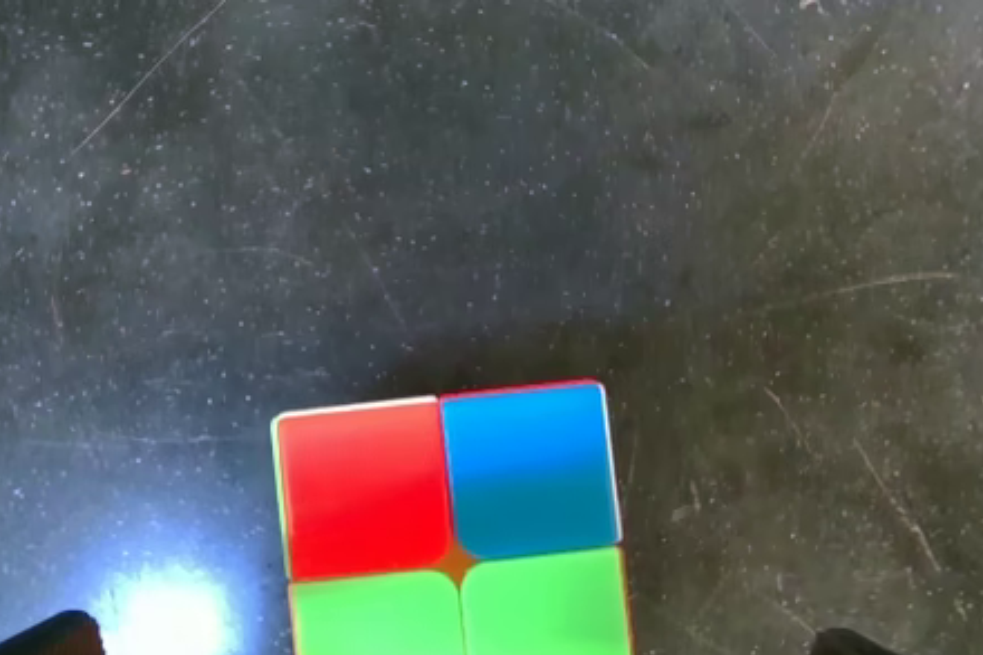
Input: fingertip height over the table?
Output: 59 mm
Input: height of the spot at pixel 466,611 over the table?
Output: 50 mm
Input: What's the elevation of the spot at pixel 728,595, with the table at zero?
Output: 0 mm
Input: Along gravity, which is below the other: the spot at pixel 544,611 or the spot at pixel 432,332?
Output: the spot at pixel 432,332
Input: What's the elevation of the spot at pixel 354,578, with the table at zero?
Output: 50 mm
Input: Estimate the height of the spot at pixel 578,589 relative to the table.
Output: 50 mm
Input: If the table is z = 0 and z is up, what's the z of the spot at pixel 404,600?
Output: 50 mm
